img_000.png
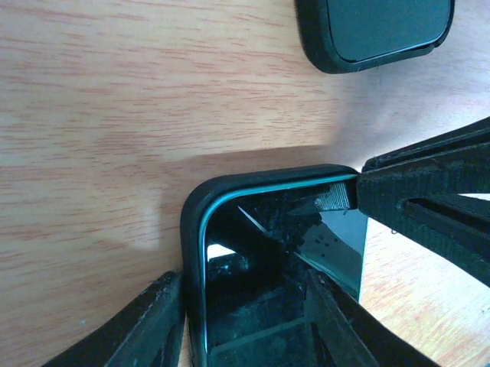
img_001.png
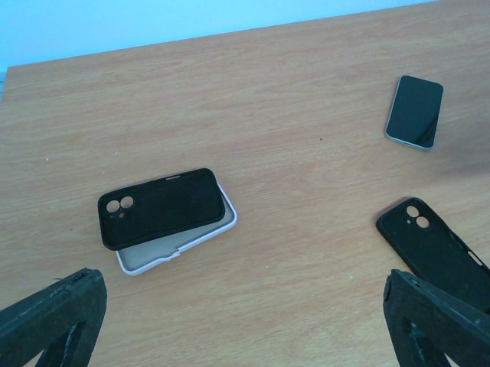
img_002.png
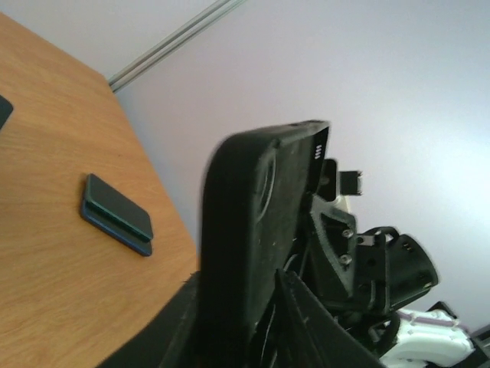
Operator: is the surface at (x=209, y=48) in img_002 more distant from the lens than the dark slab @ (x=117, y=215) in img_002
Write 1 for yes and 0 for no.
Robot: 1
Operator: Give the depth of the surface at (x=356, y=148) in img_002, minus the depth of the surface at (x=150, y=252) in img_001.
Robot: 35.9 cm
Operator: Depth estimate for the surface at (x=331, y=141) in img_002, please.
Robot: about 73.3 cm
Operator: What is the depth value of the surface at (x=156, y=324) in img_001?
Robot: about 32.8 cm
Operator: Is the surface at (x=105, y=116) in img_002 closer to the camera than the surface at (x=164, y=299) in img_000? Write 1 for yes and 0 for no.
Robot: 0
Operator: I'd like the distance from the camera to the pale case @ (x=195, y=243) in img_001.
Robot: about 36.6 cm
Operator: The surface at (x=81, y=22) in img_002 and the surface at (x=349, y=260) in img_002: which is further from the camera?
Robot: the surface at (x=81, y=22) in img_002
